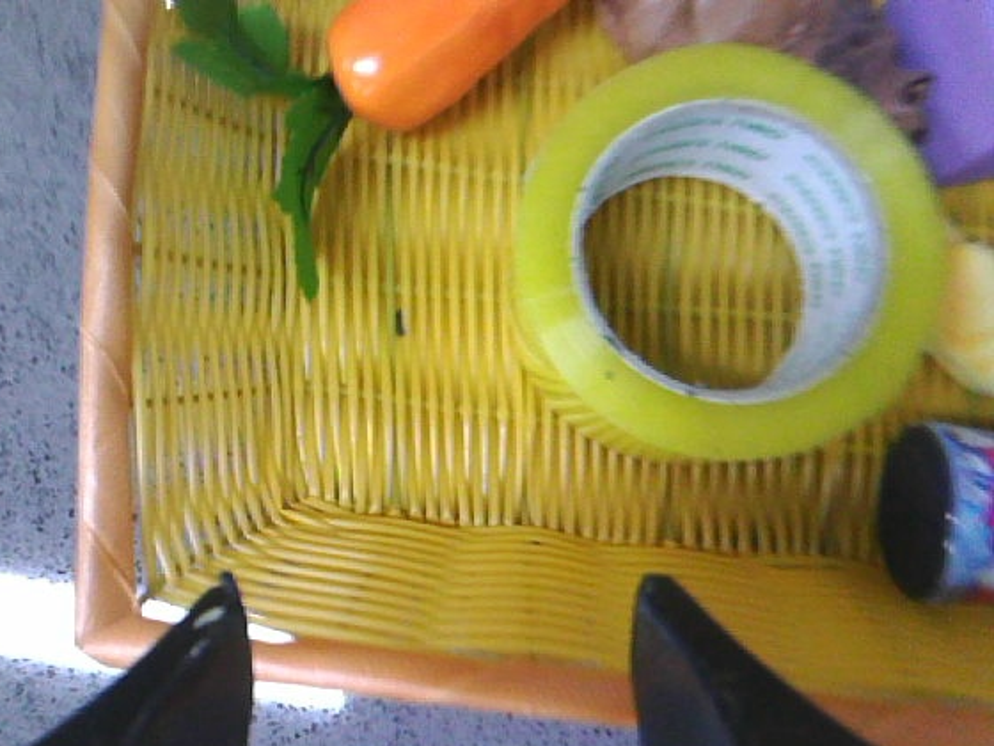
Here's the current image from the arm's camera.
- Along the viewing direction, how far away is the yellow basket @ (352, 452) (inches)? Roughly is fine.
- ~11 in
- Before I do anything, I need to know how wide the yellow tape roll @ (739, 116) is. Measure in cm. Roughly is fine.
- ~11 cm
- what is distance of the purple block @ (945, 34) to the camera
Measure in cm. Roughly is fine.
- ~24 cm
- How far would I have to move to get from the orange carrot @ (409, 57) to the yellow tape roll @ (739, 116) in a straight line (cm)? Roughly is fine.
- ~9 cm
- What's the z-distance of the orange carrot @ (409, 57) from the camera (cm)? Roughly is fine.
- ~25 cm
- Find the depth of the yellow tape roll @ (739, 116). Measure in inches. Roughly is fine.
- ~9 in
